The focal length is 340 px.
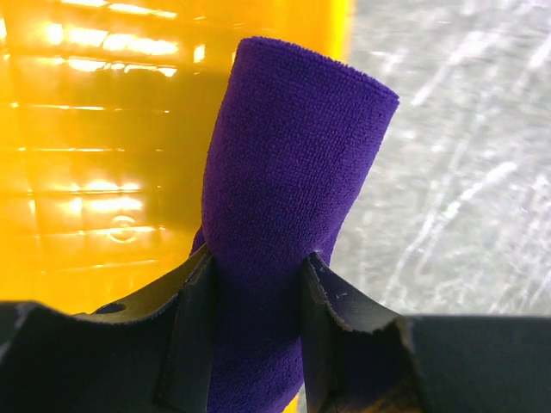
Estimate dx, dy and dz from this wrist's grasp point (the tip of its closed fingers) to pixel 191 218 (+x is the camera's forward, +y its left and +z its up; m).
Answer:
(0.104, 0.056, 0.011)

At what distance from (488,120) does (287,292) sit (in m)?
0.32

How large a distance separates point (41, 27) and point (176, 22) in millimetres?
73

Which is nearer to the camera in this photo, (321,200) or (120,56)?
(321,200)

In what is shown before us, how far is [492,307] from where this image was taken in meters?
0.46

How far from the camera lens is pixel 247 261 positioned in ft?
0.38

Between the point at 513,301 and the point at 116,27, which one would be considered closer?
the point at 116,27

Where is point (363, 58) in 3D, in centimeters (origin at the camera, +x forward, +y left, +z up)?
(26.1, -7.0, 11.7)

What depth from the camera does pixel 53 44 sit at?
188 millimetres

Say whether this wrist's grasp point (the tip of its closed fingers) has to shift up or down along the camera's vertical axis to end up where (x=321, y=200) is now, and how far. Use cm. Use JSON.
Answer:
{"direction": "up", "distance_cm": 2.0}

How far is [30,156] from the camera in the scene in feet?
0.67

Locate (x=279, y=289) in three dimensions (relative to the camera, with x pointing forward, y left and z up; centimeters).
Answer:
(12.0, -0.2, -2.9)

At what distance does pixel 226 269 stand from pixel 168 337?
50 mm

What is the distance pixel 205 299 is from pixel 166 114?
158 mm

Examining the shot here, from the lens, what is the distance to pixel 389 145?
0.977 ft

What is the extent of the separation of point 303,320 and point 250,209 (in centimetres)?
4.2

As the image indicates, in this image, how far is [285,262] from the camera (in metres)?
0.12

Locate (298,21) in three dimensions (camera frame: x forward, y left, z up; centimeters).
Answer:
(21.7, -1.6, 12.1)

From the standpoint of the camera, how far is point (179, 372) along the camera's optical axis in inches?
3.11

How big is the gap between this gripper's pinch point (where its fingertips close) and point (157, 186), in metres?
0.12

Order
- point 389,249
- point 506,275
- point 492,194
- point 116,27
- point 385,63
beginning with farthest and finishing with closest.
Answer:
point 506,275 > point 492,194 > point 389,249 > point 385,63 > point 116,27

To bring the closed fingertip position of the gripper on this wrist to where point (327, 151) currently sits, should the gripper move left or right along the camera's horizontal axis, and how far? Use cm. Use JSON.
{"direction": "right", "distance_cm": 2.3}

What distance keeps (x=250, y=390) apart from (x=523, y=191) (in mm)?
410

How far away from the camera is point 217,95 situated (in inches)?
9.05

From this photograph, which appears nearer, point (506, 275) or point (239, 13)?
point (239, 13)

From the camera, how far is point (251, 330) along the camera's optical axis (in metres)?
0.12

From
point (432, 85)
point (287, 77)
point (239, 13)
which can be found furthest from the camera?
point (432, 85)
